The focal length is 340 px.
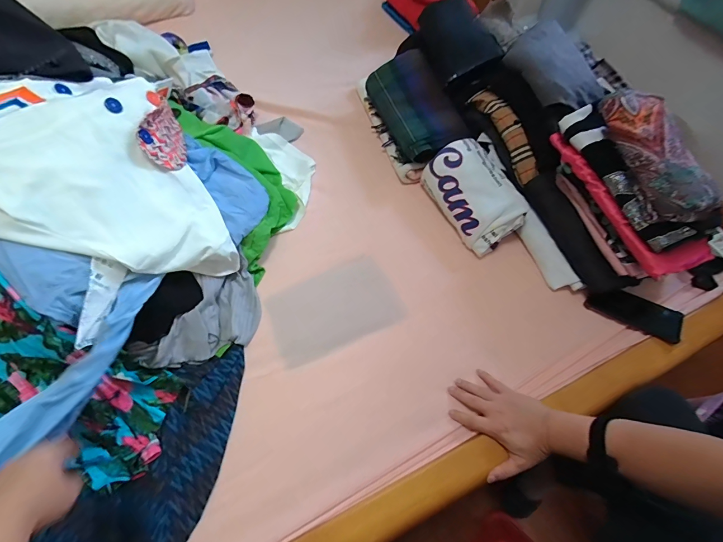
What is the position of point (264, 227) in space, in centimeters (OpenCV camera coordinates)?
(-21.1, -9.4, 73.0)

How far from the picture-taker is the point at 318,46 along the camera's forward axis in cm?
151.0

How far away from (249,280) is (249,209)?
14.9cm

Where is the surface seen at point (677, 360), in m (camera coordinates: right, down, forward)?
(0.591, 0.168, 0.632)

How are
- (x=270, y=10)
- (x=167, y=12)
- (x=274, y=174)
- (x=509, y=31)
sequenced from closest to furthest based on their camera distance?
(x=274, y=174)
(x=509, y=31)
(x=167, y=12)
(x=270, y=10)

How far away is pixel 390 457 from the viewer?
0.694 metres

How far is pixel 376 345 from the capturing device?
2.463 feet

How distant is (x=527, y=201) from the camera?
2.452 feet

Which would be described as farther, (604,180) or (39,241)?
(604,180)

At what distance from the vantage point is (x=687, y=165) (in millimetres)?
555

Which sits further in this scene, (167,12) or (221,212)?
(167,12)

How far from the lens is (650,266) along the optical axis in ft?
1.920

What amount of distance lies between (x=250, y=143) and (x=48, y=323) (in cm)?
54.7

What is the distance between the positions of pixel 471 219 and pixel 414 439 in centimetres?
48.0

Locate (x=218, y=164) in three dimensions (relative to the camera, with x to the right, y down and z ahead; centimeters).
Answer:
(-29.7, -22.1, 70.2)

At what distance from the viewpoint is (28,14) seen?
0.667 meters

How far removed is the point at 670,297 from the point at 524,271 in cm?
28.9

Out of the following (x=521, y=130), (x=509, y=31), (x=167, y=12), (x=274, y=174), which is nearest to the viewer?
(x=521, y=130)

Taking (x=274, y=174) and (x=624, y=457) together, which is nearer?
(x=624, y=457)

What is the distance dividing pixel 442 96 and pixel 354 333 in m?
0.631

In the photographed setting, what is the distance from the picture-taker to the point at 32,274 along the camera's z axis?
474mm

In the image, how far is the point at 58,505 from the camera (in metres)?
0.346

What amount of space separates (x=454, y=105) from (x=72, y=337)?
2.982 feet
